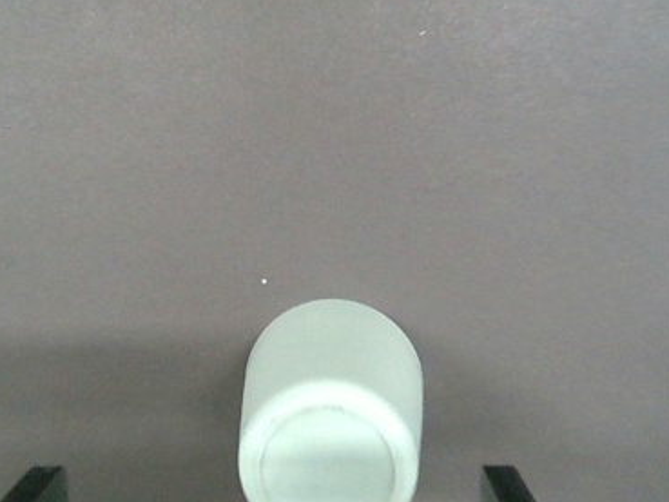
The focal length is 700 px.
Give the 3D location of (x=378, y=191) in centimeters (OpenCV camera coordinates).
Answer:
(1.8, -2.5, 29.3)

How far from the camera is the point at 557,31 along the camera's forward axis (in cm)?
28.5

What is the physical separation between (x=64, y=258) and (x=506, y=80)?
201mm

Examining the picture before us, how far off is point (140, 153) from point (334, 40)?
9.4 centimetres

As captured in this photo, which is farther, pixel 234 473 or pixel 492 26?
pixel 234 473

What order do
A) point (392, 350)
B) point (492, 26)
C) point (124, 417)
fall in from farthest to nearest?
point (124, 417)
point (492, 26)
point (392, 350)

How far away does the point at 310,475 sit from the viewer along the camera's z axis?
21.2 centimetres

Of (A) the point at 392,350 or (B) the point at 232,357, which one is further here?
(B) the point at 232,357

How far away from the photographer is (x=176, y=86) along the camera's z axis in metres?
0.290

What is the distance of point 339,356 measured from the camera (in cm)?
23.5

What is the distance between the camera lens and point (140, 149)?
0.961 ft

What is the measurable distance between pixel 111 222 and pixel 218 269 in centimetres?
5.0

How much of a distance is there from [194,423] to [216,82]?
14.7 centimetres

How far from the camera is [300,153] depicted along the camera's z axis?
292mm

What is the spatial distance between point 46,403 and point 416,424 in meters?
0.170

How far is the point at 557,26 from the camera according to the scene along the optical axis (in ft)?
0.935

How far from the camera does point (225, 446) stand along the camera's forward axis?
1.006 ft

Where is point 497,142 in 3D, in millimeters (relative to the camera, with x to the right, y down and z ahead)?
(67, -45, 290)

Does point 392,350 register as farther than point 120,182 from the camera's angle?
No

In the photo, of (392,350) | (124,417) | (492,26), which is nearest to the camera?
(392,350)

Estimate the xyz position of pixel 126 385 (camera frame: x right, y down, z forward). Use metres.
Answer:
(-0.091, 0.059, 0.304)

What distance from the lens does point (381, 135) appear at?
0.291 m

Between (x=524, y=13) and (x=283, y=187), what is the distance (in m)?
0.121
